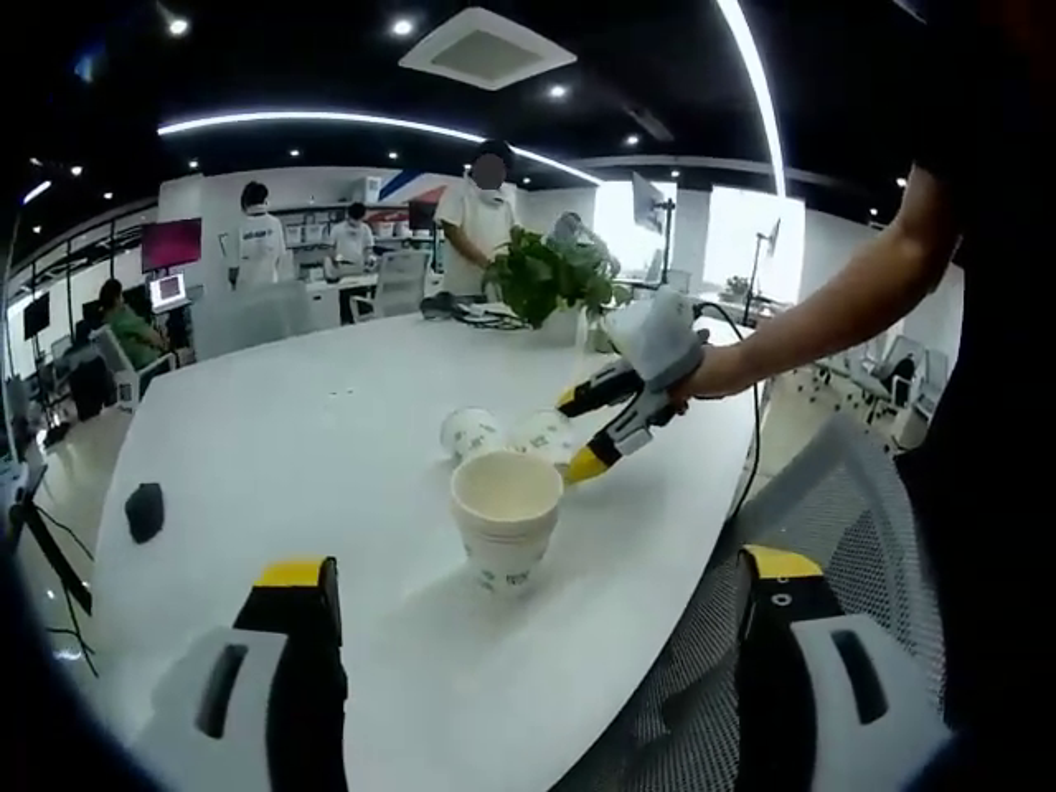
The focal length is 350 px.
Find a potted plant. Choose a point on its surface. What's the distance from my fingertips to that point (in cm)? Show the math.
Where the fingertips would meet: at (528, 530), depth ≈ 12.4 cm
Potted plant: at (551, 281), depth ≈ 83.0 cm
Forward = object depth - fingertip depth = 83.0 - 12.4 = 70.6 cm
Right of the fingertips ≈ 4.4 cm
Down from the fingertips ≈ -33.3 cm
Total distance = sqrt(forward^2 + right^2 + down^2) = sqrt(70.6^2 + 4.4^2 + (-33.3)^2) = 78.2 cm
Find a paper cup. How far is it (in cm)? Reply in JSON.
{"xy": [540, 436], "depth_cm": 37.0}
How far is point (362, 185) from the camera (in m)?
4.333
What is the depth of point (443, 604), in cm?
22.9
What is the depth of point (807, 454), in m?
0.265
